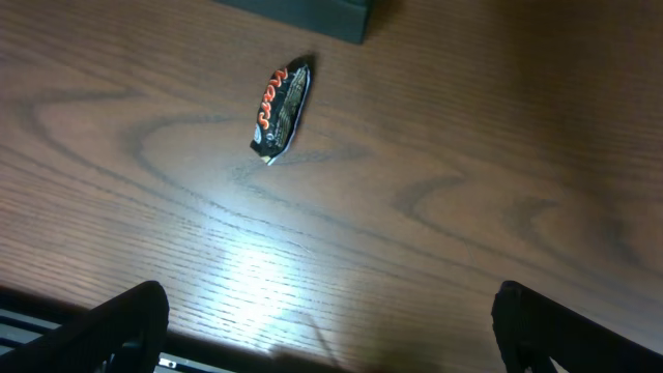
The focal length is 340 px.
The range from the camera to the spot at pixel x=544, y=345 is 7.6 cm.
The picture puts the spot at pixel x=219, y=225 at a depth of 28.8 cm.
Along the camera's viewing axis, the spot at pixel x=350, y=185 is 28.0 cm out.
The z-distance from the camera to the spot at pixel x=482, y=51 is 26.3 cm.
